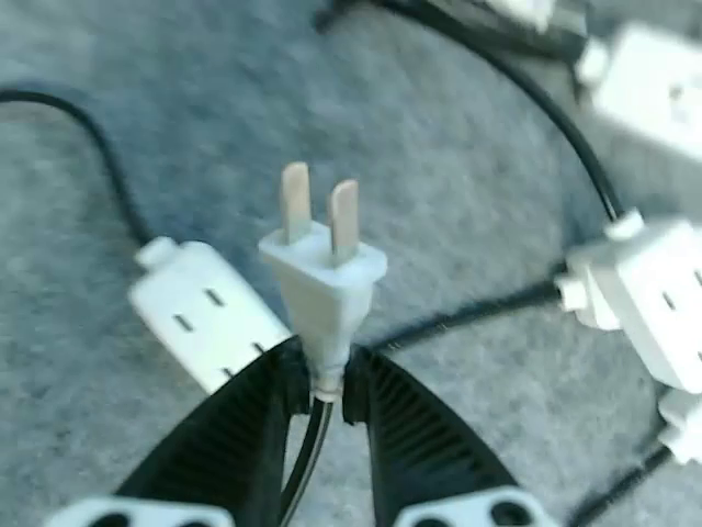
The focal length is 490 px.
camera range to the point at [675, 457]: 19 cm
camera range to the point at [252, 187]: 18 cm
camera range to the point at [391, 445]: 9 cm
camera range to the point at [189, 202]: 17 cm
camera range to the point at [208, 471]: 9 cm
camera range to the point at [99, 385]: 17 cm
